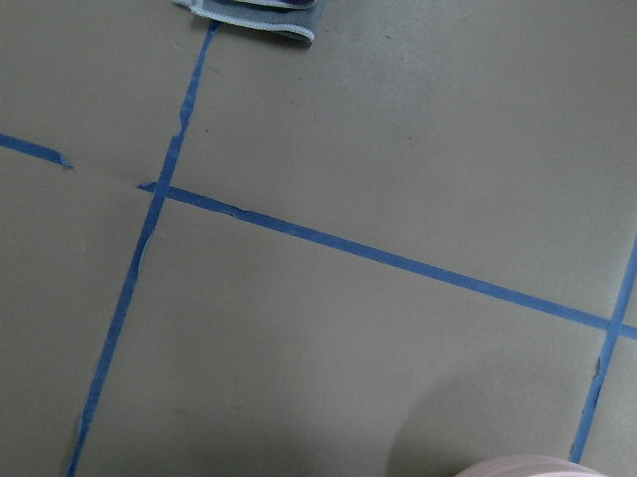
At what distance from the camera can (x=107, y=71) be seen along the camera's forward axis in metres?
0.379

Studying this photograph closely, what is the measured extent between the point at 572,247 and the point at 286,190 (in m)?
0.251

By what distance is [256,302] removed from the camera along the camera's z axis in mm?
383

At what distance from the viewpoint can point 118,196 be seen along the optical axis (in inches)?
14.90

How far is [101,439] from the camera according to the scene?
1.235 feet

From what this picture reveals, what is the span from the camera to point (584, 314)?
0.396 metres

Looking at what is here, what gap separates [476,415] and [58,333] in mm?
355

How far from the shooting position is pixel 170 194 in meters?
0.381

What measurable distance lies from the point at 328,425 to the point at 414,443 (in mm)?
74

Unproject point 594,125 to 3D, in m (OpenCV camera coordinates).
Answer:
(0.238, -0.097, 0.398)

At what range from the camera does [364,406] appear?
0.387 m

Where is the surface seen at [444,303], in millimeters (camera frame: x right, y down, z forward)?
(106, 57, 391)

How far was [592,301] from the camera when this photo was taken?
396 millimetres

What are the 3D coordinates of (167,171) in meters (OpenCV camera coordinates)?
(-0.126, -0.054, 0.381)

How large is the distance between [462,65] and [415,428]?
312 mm

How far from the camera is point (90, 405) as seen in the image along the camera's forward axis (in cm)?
37.6

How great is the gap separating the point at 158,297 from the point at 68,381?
0.328ft

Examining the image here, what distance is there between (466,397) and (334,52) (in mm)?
314
